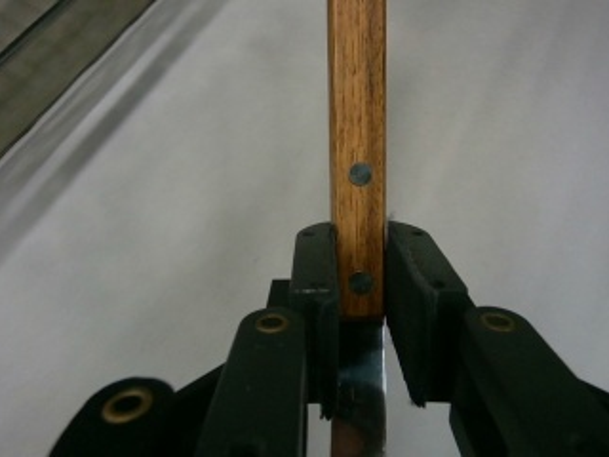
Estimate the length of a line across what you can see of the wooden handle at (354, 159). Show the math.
Actual size ≈ 1.1 cm
Edges: (332, 159), (383, 159)
Size in the image = 383 − 332 = 51 px
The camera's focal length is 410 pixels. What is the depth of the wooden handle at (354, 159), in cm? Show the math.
Distance from the camera = focal length × actual size ÷ size in the image = 410 × 1.1 ÷ 51 = 8.8 cm
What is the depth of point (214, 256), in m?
0.15
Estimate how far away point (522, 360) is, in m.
0.06
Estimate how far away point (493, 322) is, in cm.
7.1
